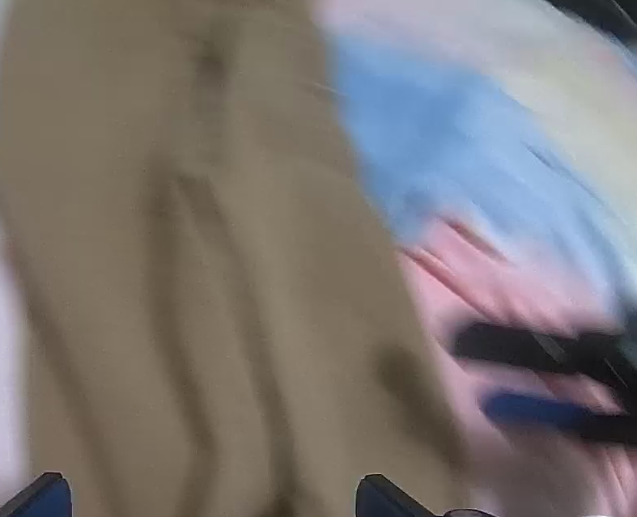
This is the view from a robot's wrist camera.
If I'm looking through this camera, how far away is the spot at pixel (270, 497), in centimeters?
About 21.7 cm
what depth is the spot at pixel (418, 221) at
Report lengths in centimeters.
About 37.5 cm
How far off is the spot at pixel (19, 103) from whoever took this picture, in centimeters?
About 27.5 cm
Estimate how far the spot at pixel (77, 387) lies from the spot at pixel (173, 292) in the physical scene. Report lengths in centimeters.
About 6.0 cm
